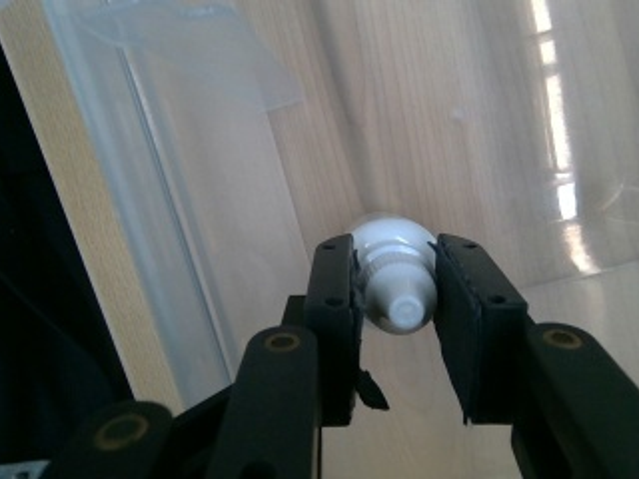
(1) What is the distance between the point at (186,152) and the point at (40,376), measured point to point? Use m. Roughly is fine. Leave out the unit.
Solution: 0.15
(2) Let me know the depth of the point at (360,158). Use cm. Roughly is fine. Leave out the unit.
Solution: 16
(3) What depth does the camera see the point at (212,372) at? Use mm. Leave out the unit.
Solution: 184
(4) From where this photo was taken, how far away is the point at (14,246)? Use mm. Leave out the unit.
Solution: 198
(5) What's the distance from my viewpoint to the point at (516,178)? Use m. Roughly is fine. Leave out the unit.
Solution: 0.16
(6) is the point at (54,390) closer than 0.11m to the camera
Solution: No
